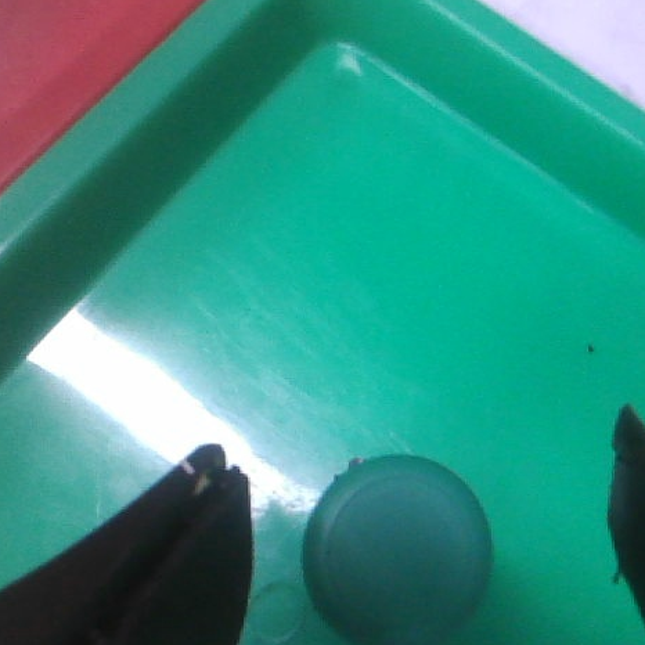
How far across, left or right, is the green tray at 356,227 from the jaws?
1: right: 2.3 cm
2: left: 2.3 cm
2: left: 2.3 cm
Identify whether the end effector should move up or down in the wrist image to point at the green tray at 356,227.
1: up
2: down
1: up
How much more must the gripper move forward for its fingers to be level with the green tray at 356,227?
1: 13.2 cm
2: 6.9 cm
1: 13.2 cm
